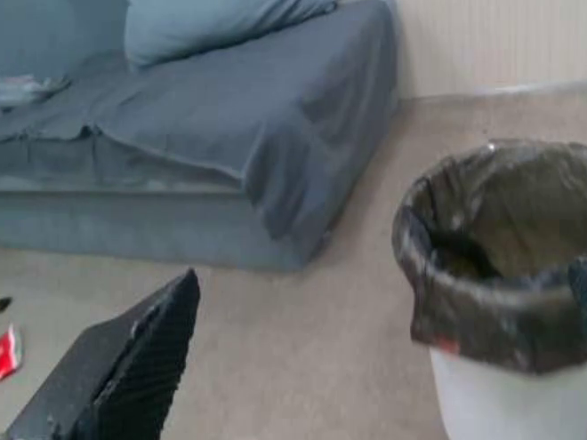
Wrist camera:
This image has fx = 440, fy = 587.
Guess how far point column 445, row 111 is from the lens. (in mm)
1397 mm

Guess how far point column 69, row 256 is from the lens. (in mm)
1374 mm

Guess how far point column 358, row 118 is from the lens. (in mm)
1079 mm

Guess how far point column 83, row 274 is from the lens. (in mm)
1268 mm

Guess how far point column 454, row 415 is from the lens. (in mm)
507 mm

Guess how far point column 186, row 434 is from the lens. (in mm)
723 mm

